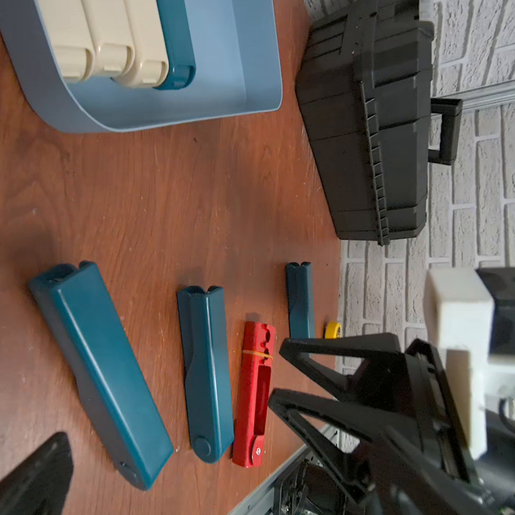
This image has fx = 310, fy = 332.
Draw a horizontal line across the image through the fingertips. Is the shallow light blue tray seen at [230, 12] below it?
No.
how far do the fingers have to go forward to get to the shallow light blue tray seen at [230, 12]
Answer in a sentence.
Projected onto the approach axis, the distance from the fingertips to the shallow light blue tray seen at [230, 12] comes to 33.3 cm.
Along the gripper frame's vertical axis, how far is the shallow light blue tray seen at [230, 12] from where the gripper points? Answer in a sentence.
The TCP, moving up or down in the end effector's frame to center on the shallow light blue tray seen at [230, 12], needs to go 16.1 cm up.
